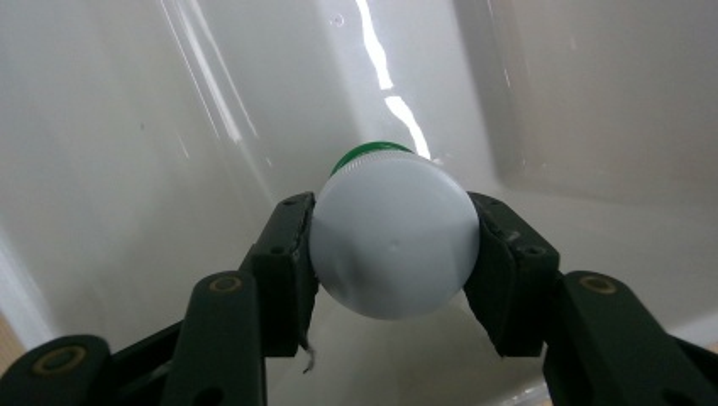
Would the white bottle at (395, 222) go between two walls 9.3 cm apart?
Yes.
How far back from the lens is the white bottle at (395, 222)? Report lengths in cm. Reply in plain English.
Maybe 9 cm.
